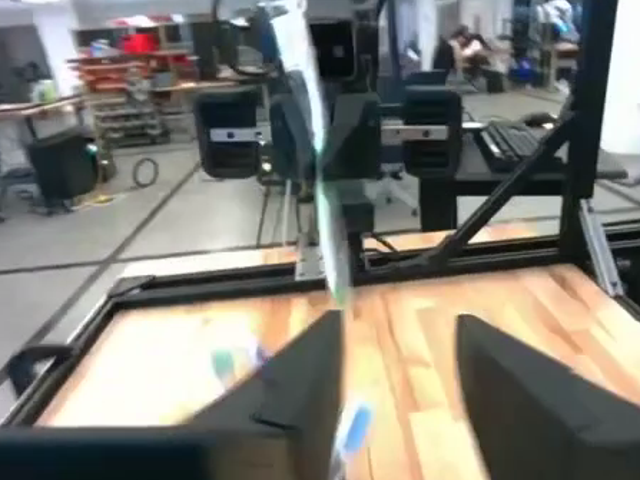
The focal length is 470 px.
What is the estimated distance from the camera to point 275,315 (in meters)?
0.68

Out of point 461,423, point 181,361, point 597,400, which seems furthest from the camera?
point 181,361

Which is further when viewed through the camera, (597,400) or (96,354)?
(96,354)

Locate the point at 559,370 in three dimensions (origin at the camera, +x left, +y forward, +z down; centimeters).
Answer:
(-3.9, 7.3, 2.1)

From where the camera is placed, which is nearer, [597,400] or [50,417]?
[597,400]

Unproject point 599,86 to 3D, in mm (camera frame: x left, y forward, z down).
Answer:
(-373, 592, -205)

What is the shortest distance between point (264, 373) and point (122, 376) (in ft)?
1.92

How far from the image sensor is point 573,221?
0.68 metres

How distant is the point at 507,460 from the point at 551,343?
21.86 inches

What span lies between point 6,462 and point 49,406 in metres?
0.62

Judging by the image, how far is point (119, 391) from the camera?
563mm

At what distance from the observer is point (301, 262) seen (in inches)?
29.20

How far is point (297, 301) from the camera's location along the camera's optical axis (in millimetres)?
712

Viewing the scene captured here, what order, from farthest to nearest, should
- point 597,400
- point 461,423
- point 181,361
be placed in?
point 181,361 → point 461,423 → point 597,400

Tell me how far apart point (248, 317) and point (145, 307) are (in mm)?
172

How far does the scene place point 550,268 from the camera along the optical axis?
0.73 meters

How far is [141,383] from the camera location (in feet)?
1.89

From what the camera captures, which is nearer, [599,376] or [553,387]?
[553,387]

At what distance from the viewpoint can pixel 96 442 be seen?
0.04 meters

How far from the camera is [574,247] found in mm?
698

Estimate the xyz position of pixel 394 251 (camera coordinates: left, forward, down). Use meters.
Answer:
(-0.126, 0.773, 0.019)

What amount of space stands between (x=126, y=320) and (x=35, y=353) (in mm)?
134

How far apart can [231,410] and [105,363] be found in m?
0.63
